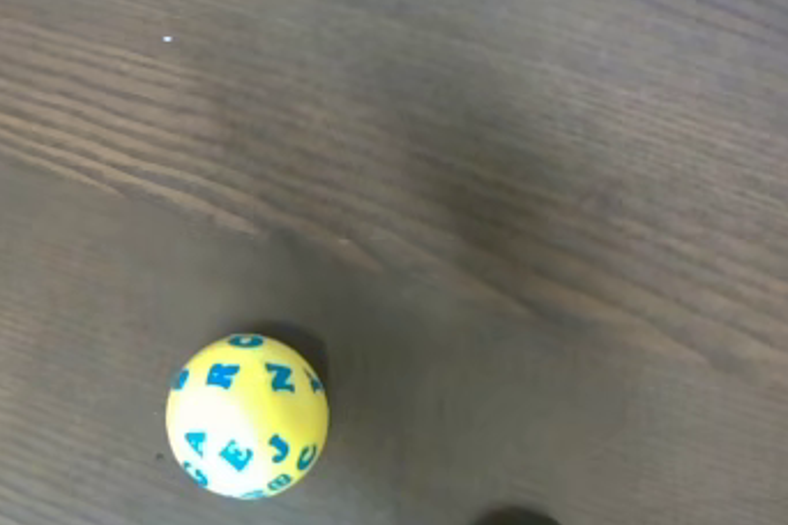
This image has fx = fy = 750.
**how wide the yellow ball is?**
I'd say 0.063 meters.

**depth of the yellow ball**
It's 0.281 meters away.

